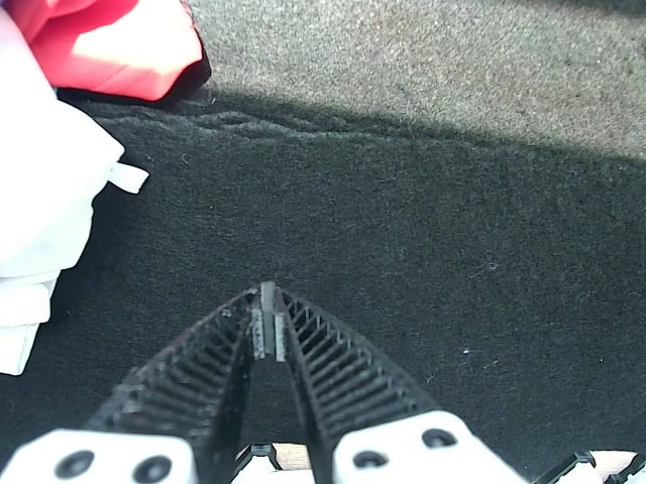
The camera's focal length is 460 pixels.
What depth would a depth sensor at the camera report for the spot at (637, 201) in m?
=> 0.233
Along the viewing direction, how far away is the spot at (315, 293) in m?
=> 0.253
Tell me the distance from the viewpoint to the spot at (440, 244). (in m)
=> 0.245
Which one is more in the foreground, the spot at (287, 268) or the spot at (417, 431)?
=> spot at (417, 431)
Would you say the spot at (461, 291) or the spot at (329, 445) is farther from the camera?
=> spot at (461, 291)
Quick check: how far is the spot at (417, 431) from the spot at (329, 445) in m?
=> 0.015
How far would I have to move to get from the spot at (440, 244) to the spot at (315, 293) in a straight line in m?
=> 0.073
